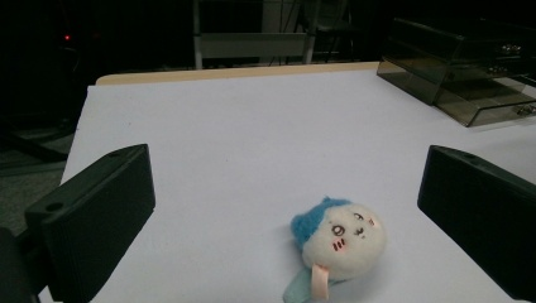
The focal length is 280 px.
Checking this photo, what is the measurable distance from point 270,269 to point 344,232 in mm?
57

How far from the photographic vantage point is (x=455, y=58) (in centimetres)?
38.7

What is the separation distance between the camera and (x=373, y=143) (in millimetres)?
330

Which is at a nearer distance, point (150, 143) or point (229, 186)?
point (229, 186)

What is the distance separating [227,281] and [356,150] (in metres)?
0.20

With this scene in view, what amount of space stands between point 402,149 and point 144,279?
0.970 feet

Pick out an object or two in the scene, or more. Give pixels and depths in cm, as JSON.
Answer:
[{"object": "drawer box", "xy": [468, 70], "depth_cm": 41.2}, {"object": "plush toy", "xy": [342, 240], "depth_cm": 17.4}]

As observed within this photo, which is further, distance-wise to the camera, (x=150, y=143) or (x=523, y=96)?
(x=523, y=96)

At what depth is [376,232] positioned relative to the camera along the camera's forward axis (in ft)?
0.60

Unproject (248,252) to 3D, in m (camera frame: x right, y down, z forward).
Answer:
(-0.014, 0.073, 0.197)

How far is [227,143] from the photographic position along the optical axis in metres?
0.30

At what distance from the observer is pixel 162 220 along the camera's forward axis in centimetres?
21.4

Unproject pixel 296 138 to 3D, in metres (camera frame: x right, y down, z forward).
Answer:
(0.033, -0.016, 0.325)

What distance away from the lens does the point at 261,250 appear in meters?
0.20

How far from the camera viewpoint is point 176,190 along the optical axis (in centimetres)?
24.1

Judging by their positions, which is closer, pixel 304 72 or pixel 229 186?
pixel 229 186

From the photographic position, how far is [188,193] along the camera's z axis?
9.41 inches

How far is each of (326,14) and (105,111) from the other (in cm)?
198.8
